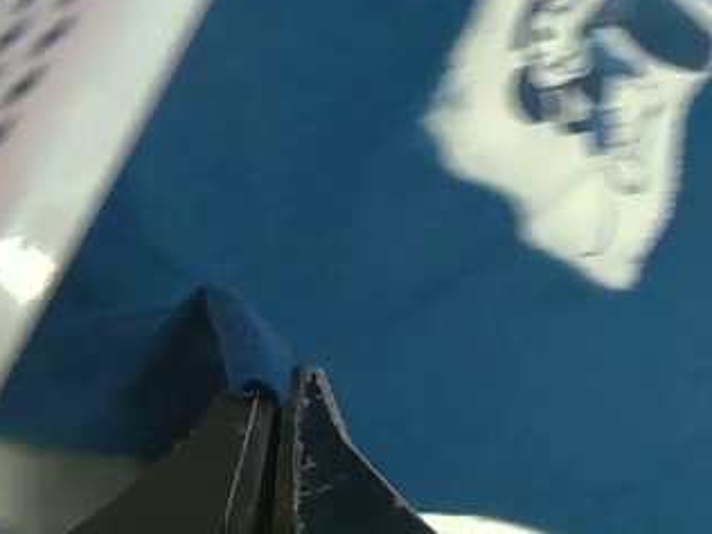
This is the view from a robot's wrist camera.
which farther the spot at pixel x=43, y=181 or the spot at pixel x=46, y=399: spot at pixel x=46, y=399
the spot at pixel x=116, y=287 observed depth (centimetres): 25.1
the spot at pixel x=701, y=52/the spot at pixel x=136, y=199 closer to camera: spot at pixel x=136, y=199
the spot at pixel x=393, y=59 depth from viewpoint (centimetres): 32.1
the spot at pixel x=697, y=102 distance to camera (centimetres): 47.3
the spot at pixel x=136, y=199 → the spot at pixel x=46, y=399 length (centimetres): 6.4
